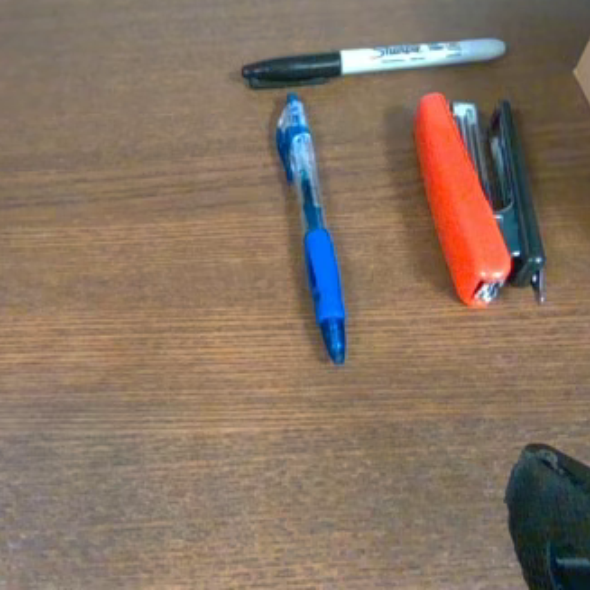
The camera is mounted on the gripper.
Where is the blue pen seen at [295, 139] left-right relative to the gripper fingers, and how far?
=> right: 3.0 centimeters
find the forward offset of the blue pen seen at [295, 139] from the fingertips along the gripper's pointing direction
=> 19.9 centimeters
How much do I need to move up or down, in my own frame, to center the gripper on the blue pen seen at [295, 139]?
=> up: 0.6 centimeters
